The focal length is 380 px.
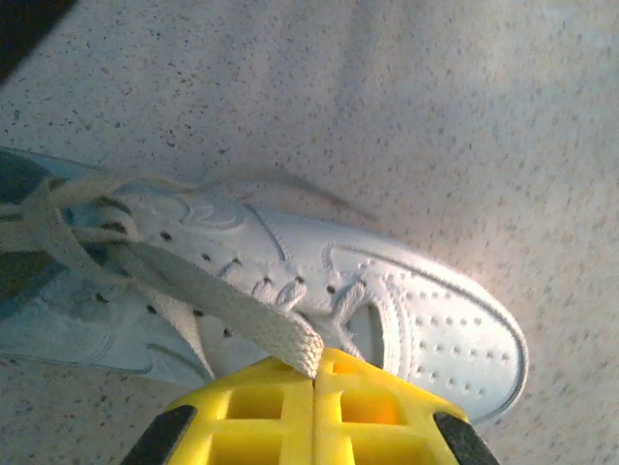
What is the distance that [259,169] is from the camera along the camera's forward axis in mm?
232

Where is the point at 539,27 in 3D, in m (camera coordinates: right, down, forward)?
(0.177, -0.157, 0.287)

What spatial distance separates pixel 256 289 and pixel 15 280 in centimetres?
7.2

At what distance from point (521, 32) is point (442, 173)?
144mm

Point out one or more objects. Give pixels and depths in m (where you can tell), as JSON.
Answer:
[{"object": "flat white lace", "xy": [232, 306]}, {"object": "sneaker", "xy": [436, 330], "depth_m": 0.147}]

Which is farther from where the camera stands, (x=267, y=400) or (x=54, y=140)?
(x=54, y=140)

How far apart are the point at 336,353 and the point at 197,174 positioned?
6.77 inches

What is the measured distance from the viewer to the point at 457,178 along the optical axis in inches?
9.47

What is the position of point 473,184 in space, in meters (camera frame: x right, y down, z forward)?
(0.105, -0.030, 0.240)

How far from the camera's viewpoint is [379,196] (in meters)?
0.233

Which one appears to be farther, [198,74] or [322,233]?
[198,74]

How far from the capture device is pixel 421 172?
24.0 centimetres

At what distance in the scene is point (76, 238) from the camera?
105 millimetres

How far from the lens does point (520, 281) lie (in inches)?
8.75

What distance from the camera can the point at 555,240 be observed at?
23.2 cm

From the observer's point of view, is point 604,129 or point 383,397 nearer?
point 383,397

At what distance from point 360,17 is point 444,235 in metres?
0.173

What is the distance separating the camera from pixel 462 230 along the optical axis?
0.754 feet
